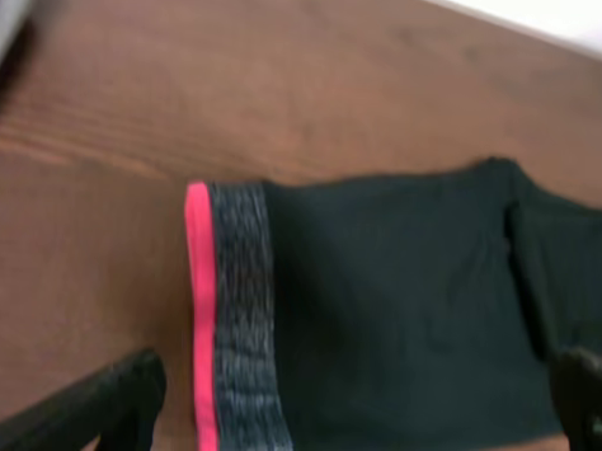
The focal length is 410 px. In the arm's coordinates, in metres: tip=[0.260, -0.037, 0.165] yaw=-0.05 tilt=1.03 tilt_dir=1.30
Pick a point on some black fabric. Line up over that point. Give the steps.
Black fabric: pixel (451, 273)
Spot straight below the gripper: (254, 426)
Error right in the image ≈ 0.141 m
Error up in the image ≈ 0.117 m
Image right, in the arm's axes = (cos(yaw), sin(yaw)) = (cos(-0.05), sin(-0.05)) = (0.999, -0.050)
Image up, in the arm's axes = (-sin(yaw), cos(yaw)) = (0.050, 0.999)
Move = error right · image right + error up · image up = 0.141 · (0.999, -0.050) + 0.117 · (0.050, 0.999) = (0.147, 0.110) m
Goal = tip + move = (0.260, -0.037) + (0.147, 0.110) = (0.407, 0.073) m
Distance to move = √(0.147² + 0.110²) = 0.184 m
Lined up to begin with (within 0.02 m)? 0.184 ≥ 0.02, so no
